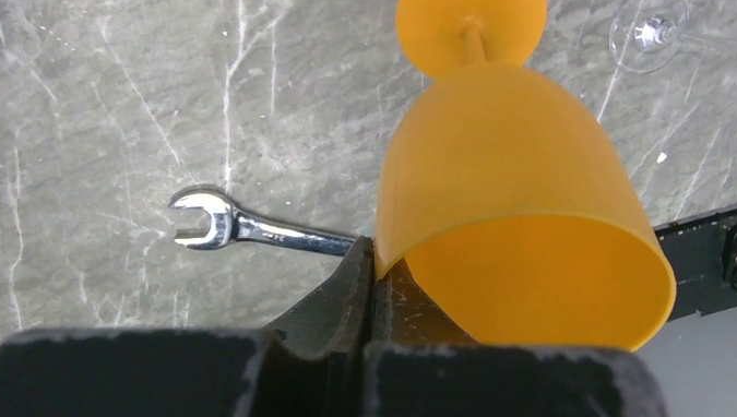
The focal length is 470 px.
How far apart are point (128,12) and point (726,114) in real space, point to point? 18.6 inches
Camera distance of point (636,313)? 4.9 inches
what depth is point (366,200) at 14.6 inches
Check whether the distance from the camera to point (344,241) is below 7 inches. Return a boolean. false
